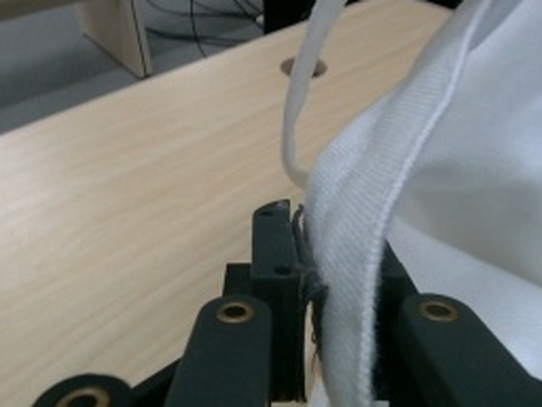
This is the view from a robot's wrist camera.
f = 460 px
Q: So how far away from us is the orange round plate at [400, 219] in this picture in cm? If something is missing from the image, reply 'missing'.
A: missing
